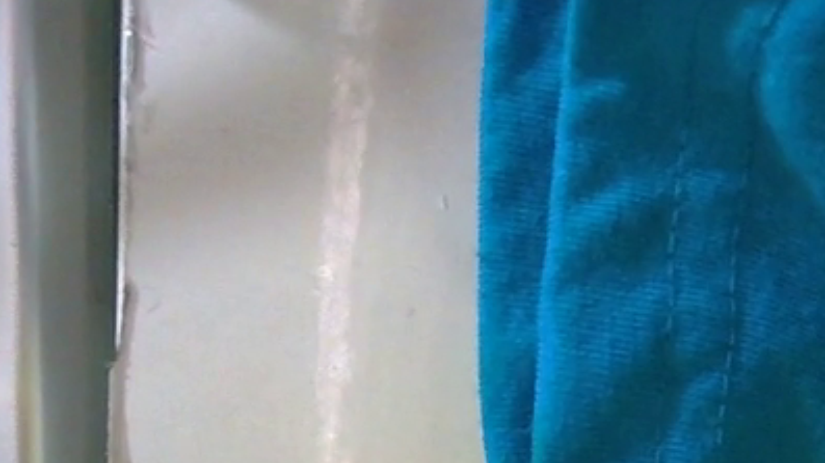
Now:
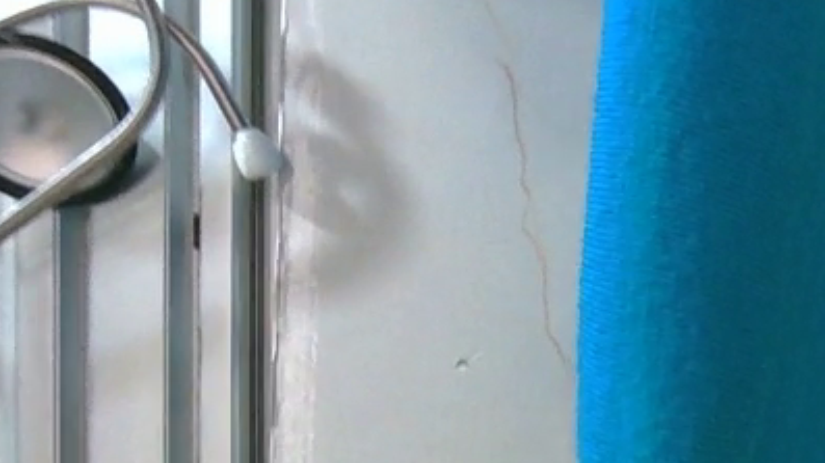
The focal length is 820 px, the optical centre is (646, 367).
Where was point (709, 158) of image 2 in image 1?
moved
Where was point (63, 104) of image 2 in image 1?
out of view
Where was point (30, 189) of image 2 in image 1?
out of view
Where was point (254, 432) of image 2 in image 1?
out of view
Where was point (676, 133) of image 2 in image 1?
moved
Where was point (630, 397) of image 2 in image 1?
moved
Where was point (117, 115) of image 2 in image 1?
out of view
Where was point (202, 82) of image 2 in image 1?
out of view
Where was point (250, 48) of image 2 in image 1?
out of view
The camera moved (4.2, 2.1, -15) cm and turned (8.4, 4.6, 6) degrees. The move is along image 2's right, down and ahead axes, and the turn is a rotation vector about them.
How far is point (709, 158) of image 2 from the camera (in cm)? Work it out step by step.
In image 1: it moved, so can't triangulate
Estimated depth: about 8.8 cm
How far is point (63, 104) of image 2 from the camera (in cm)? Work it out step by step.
In image 1: out of view, so can't triangulate
Estimated depth: about 21.9 cm
